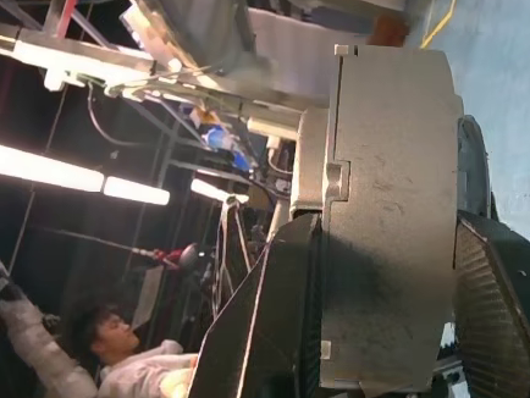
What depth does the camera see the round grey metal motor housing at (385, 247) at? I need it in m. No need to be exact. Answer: About 0.09 m.
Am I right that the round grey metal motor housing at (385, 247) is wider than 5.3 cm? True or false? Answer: False.
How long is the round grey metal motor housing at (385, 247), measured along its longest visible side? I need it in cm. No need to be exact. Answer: Probably 7 cm.
